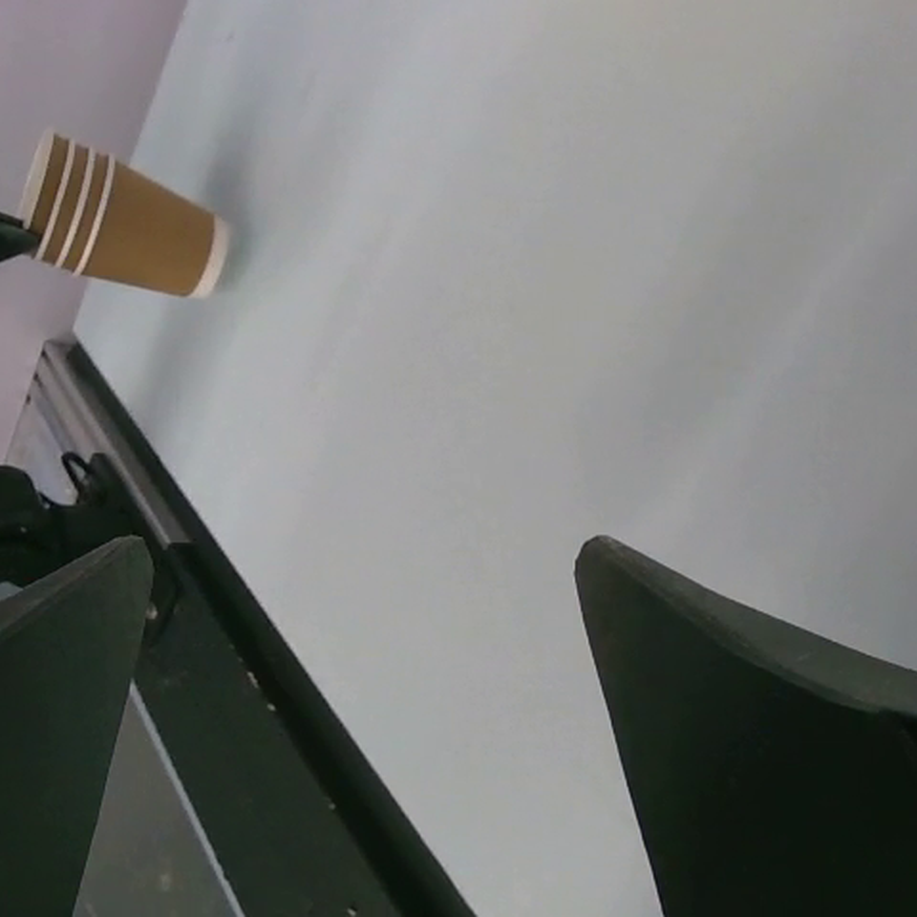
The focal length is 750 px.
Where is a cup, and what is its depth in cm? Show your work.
Location: (111, 224)
Edges: (25, 187), (222, 270)
Apparent size = √((222 − 25)² + (270 − 187)²) = 214 px
Real size ≈ 13.3 cm
Distance = focal length × real size ÷ apparent size = 750 × 13.3 ÷ 214 = 46.6 cm
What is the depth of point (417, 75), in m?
0.45
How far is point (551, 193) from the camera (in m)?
0.37
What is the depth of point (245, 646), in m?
0.53
